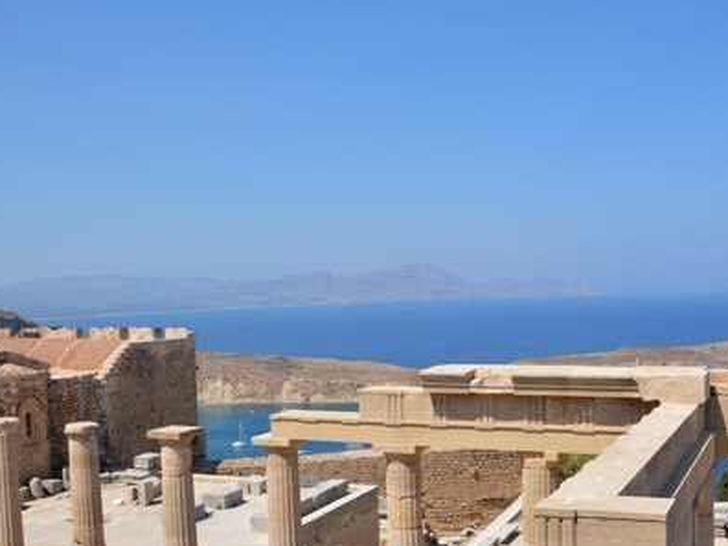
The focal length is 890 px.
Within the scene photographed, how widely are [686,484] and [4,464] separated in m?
10.2

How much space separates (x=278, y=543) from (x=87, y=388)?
16.6m

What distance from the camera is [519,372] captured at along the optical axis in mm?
10062

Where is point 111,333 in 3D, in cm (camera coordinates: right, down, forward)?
(-890, 217, 3207)

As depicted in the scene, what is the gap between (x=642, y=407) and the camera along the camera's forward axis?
9.58 m

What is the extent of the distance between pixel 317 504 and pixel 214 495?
9.63ft

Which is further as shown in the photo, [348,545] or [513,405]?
[348,545]

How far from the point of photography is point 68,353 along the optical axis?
2904 cm

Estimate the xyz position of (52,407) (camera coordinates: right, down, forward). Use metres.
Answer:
(-8.40, 3.65, 24.53)

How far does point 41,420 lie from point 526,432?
691 inches

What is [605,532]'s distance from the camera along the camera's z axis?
5155 mm

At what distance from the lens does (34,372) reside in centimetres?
2385

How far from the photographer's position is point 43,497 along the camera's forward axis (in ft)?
74.4

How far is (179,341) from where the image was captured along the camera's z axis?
101 feet

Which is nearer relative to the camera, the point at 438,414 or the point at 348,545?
the point at 438,414

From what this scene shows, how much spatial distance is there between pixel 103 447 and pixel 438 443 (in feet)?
61.0

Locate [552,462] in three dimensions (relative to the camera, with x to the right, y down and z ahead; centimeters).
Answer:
(214, 215, 994)

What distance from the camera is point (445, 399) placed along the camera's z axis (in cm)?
1027

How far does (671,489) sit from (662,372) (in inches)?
89.9

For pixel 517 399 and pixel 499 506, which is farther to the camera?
pixel 499 506

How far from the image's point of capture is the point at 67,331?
33086 millimetres

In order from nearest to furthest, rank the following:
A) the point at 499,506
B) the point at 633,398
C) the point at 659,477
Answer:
the point at 659,477 < the point at 633,398 < the point at 499,506

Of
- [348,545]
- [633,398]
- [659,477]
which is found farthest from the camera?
[348,545]
